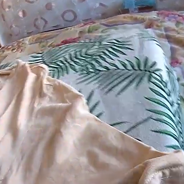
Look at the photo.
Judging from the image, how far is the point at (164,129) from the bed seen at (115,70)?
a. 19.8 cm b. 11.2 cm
b

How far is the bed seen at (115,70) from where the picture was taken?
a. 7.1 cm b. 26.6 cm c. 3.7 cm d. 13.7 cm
b

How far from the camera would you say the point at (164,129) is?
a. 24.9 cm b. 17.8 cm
b

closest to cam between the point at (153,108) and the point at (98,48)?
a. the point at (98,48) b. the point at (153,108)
b

